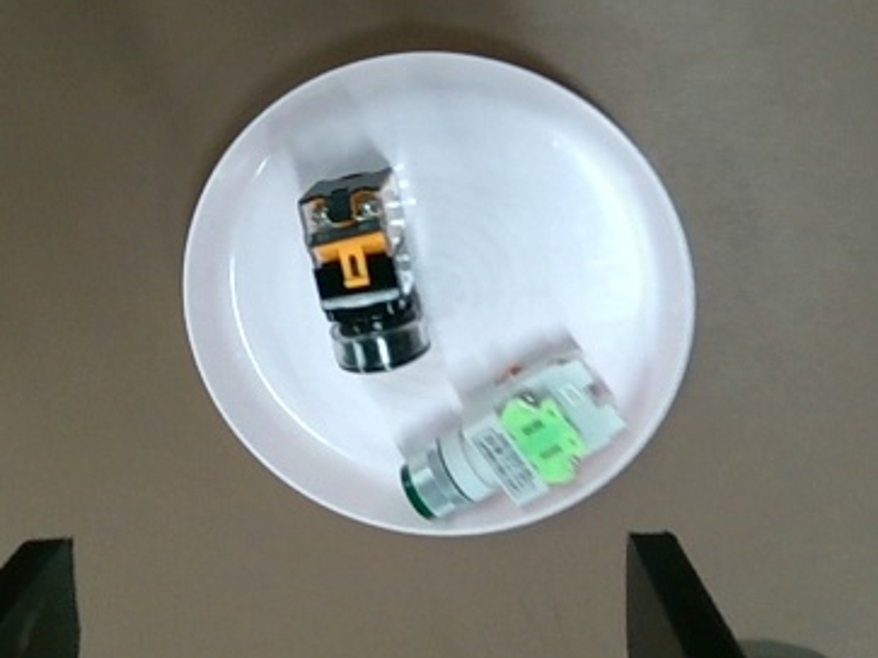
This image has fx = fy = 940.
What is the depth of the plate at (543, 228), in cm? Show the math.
Actual span: about 18.5 cm
Edges: (185, 293), (692, 293)
Span in the image = 692 - 185 = 507 px
Distance = focal length * actual span / span in the image = 940 * 18.5 / 507 = 34.3 cm
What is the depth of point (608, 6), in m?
0.320
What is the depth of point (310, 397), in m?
0.364
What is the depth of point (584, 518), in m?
0.370
